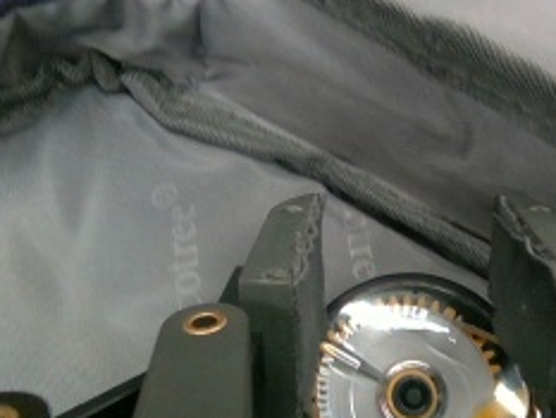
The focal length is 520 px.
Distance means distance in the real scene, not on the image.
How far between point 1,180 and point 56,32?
0.119 ft

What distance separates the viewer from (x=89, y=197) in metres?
0.131

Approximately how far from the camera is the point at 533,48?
0.299 ft

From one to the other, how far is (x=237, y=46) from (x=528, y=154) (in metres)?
0.072

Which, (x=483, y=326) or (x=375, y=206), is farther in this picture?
(x=375, y=206)

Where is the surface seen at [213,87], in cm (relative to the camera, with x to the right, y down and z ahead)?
(-1.6, -3.1, 13.7)

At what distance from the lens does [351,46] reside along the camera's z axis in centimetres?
10.8

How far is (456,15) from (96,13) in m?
0.083

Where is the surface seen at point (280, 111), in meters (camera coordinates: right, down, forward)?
(0.001, -0.024, 0.130)

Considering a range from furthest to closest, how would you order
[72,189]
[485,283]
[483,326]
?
[72,189] → [485,283] → [483,326]

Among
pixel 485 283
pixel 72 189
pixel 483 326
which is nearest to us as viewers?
pixel 483 326

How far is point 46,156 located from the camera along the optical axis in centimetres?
13.5

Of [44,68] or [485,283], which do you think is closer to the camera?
[485,283]

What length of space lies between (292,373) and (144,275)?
6.1 centimetres

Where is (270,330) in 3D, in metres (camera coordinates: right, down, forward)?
(-0.001, 0.016, 0.071)

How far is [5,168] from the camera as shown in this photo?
13.3 centimetres

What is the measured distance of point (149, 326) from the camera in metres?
0.118

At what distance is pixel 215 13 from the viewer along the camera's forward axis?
125 mm

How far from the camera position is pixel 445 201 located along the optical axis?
0.378 ft

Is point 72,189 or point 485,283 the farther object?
point 72,189

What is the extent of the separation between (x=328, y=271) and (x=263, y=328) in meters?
0.050

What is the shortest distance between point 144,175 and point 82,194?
14mm

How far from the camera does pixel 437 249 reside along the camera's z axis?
0.117 metres
